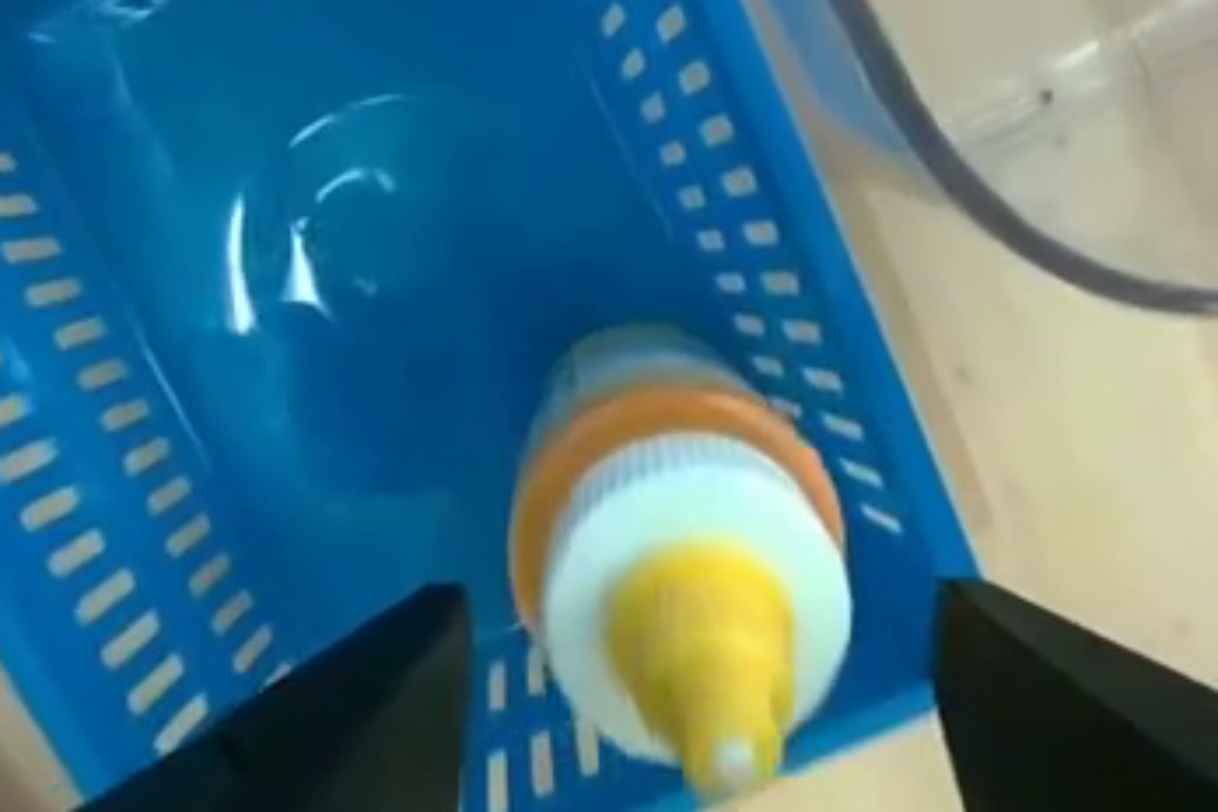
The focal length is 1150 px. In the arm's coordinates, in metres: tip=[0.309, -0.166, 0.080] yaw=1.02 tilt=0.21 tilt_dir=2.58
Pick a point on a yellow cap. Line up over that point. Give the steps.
Yellow cap: pixel (701, 628)
Going straight down, the gripper lands at: (729, 643)
Offset right in the image ≈ -0.005 m
Offset up in the image ≈ 0.008 m
Image right, in the arm's axes = (cos(yaw), sin(yaw)) = (cos(1.02), sin(1.02)) = (0.523, 0.852)
Image up, in the arm's axes = (-sin(yaw), cos(yaw)) = (-0.852, 0.523)
Move = offset right × image right + offset up × image up = -0.005 × (0.523, 0.852) + 0.008 × (-0.852, 0.523) = (-0.009, 0.000) m
New position = tip + move = (0.309, -0.166) + (-0.009, 0.000) = (0.300, -0.166) m
Distance to move = √((-0.009)² + 0.000²) = 0.009 m
Lined up before the move (within 0.02 m)? 0.009 < 0.02, so yes
